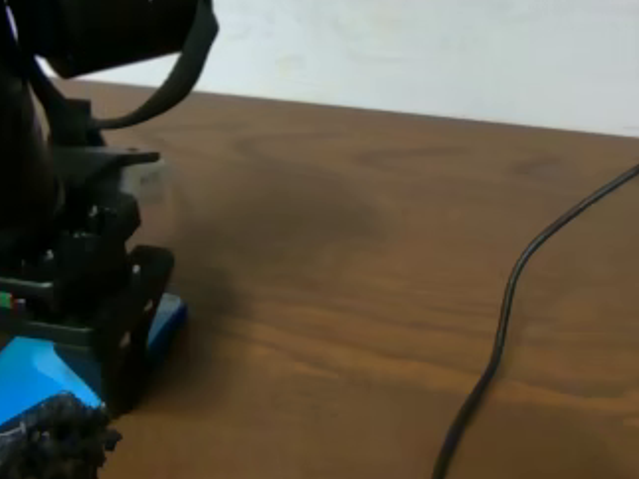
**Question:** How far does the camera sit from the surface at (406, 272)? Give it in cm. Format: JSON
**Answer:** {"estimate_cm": 40.4}

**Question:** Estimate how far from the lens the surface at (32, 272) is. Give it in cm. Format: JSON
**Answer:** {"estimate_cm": 24.8}

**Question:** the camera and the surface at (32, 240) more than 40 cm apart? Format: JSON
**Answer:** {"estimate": false}

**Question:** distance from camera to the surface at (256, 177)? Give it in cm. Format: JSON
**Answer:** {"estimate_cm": 51.1}

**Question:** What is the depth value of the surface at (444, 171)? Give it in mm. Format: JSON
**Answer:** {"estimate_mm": 514}

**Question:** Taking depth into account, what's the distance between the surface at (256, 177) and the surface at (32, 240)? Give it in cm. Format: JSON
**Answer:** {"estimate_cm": 26.8}

